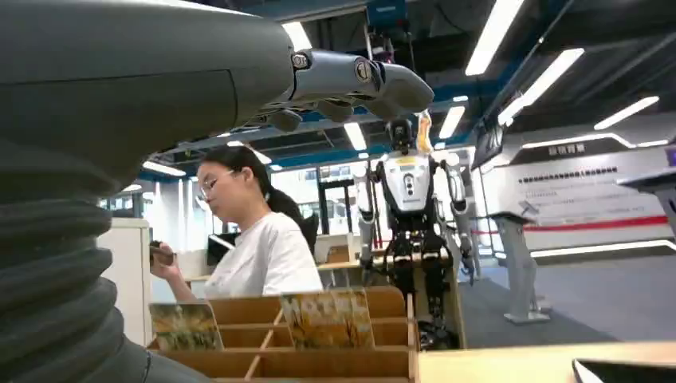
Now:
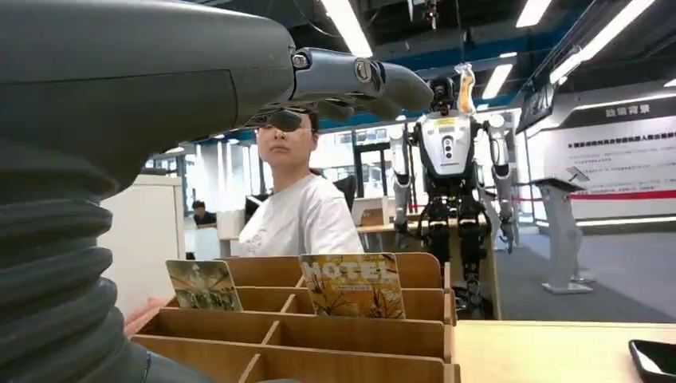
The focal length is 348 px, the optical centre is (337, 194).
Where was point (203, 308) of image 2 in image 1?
[184, 349]
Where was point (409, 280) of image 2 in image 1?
[377, 312]
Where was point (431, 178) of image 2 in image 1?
[394, 214]
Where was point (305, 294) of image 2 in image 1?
[284, 330]
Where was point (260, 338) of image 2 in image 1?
[243, 373]
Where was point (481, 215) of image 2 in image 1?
[442, 248]
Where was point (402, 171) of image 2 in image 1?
[367, 208]
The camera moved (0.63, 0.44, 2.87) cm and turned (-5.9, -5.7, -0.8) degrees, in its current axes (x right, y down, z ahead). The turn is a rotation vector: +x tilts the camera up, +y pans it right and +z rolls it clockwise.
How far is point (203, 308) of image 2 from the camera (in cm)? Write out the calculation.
In image 1: (184, 349)
Lens distortion: small
With the camera's turn undone = (184, 349) rotated by (5.9, 5.7, 0.8) degrees = (227, 301)
Shift in x = 227 - 203 = 24 px
Pixels from centre = 227 - 337 = -110 px
Depth = (focal length × move right - pixels from centre × move ahead) / shift = (348 × 0.63 - (-110) × 2.87) / 24 = (219.24 - (-315.7)) / 24 = 534.94 / 24 = 22.3 cm
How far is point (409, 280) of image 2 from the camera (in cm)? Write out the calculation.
In image 1: (377, 312)
Lens distortion: small
With the camera's turn undone = (377, 312) rotated by (5.9, 5.7, 0.8) degrees = (410, 276)
Shift in y = 276 - 280 = -4 px, too small to triangulate
Estimated depth ≈ 22.7 cm
